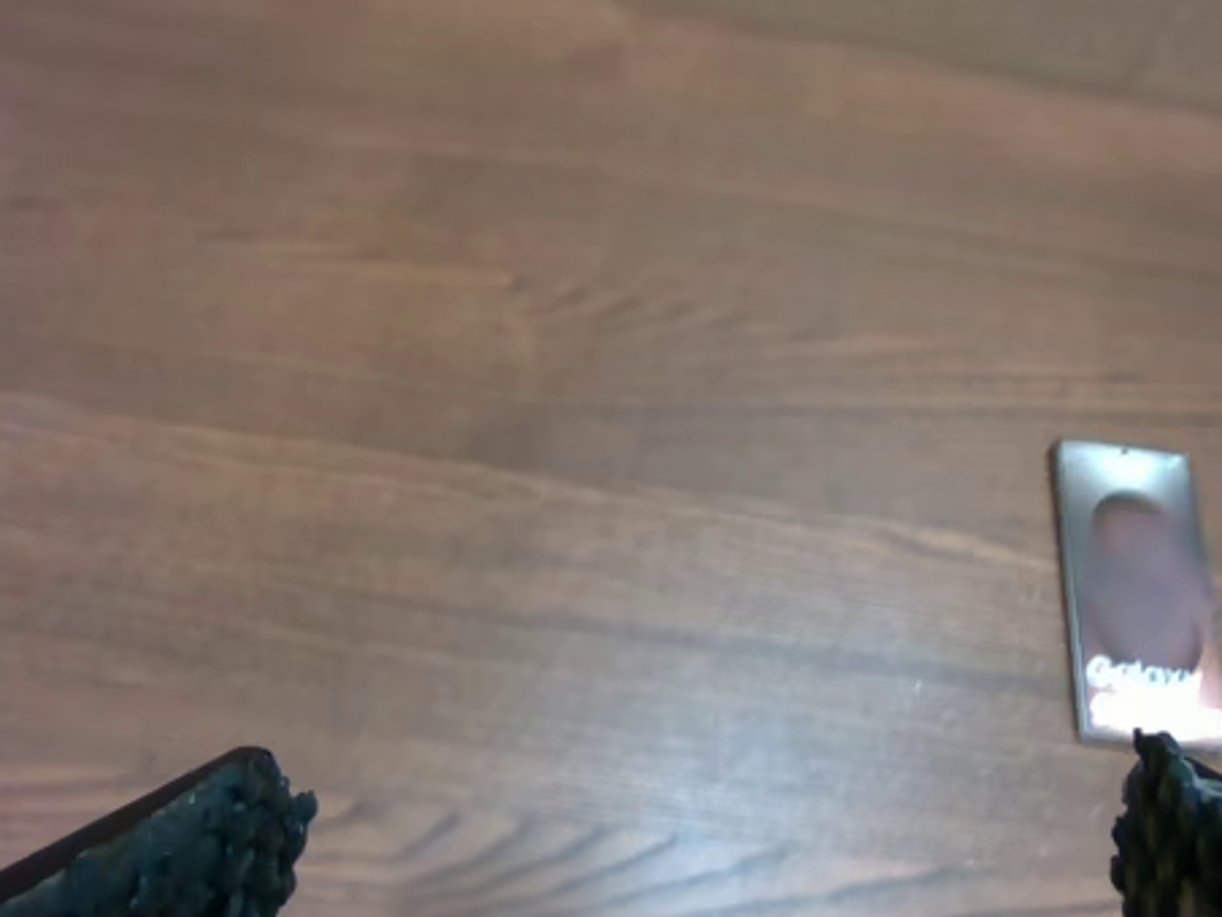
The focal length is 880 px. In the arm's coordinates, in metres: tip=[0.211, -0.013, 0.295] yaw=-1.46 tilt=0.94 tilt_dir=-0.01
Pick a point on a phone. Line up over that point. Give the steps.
Phone: at (1136, 577)
Where the gripper would land: (591, 892)
Gap right in the image ~ 0.272 m
Gap up in the image ~ 0.151 m
Image right, in the arm's axes = (cos(yaw), sin(yaw)) = (cos(-1.46), sin(-1.46)) = (0.111, -0.994)
Image up, in the arm's axes = (-sin(yaw), cos(yaw)) = (0.994, 0.111)
Move = gap right * image right + gap up * image up = 0.272 * (0.111, -0.994) + 0.151 * (0.994, 0.111) = (0.180, -0.254) m
Target = tip + move = (0.211, -0.013) + (0.180, -0.254) = (0.391, -0.267) m
Distance to move = sqrt(0.180**2 + (-0.254)**2) = 0.311 m
Lined up before moving (within 0.02 m)? 0.311 >= 0.02, so no
